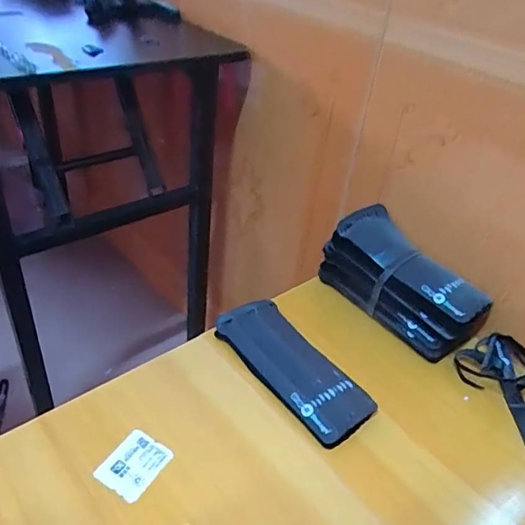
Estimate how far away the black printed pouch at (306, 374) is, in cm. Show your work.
Edge pixels: (233, 309), (354, 432)
Physical size ≈ 19.7 cm
Apparent size = √((354 − 233)² + (432 − 309)²) = 173 px
Focal length ≈ 490 px
Depth = focal length × physical size / apparent size = 490 × 19.7 / 173 = 55.8 cm
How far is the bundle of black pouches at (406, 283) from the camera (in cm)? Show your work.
Edge pixels: (337, 224), (470, 339)
Physical size ≈ 23.1 cm
Apparent size = √((470 − 337)² + (339 − 224)²) = 176 px
Depth = focal length × physical size / apparent size = 490 × 23.1 / 176 = 64.3 cm
